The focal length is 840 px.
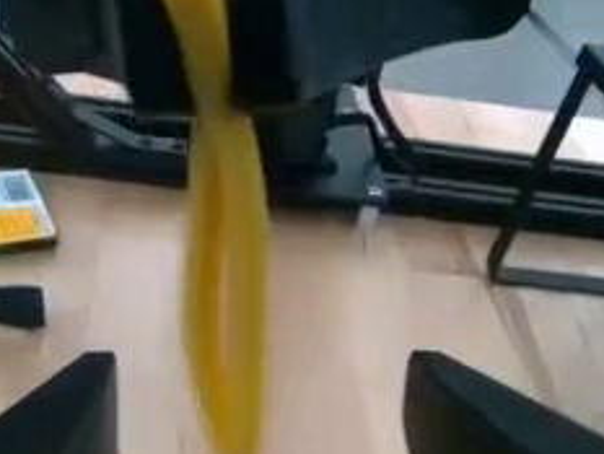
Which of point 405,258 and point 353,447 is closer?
point 353,447

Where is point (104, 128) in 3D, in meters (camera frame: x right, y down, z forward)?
(-0.127, -0.063, 0.530)

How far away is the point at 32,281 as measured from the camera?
44.1cm

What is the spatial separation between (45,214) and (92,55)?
1.254ft

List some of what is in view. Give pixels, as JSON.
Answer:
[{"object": "hanging band", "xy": [219, 252]}]

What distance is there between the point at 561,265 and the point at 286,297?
0.197m

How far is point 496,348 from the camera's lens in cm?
48.5

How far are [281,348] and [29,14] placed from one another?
1.126 feet

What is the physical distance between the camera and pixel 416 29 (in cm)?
11.1

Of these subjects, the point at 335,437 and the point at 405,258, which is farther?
the point at 405,258

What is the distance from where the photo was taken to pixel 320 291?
491 millimetres

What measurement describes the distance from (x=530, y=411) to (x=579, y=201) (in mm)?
546

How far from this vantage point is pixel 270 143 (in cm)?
54.1

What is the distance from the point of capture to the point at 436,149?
619mm

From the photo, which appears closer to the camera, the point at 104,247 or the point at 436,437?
the point at 436,437

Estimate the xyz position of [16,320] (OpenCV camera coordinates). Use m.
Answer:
(-0.143, 0.047, 0.407)

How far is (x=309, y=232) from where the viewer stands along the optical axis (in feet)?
1.765

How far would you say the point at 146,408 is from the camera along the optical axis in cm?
38.8
